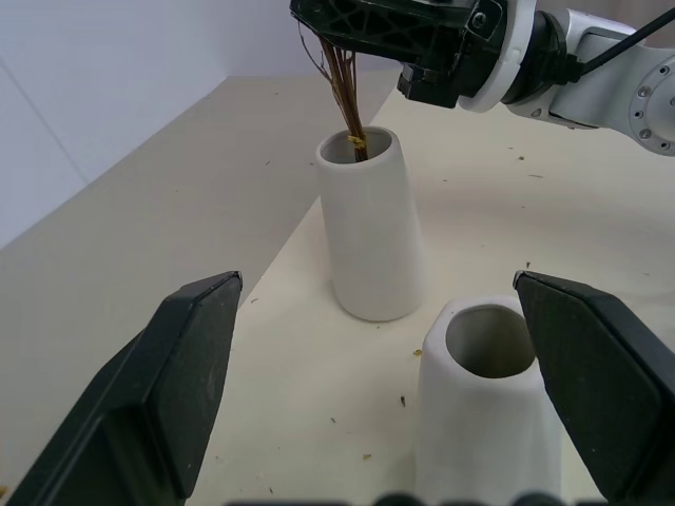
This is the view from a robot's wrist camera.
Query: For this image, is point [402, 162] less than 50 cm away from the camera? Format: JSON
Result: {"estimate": true}
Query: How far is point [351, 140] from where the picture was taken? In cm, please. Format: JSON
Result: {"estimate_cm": 26.5}
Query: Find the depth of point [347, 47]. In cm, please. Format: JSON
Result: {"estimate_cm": 19.0}
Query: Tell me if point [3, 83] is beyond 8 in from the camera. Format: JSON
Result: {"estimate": true}
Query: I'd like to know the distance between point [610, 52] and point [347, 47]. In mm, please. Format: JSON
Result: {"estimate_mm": 148}
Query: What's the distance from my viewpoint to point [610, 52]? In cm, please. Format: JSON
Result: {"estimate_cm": 22.3}
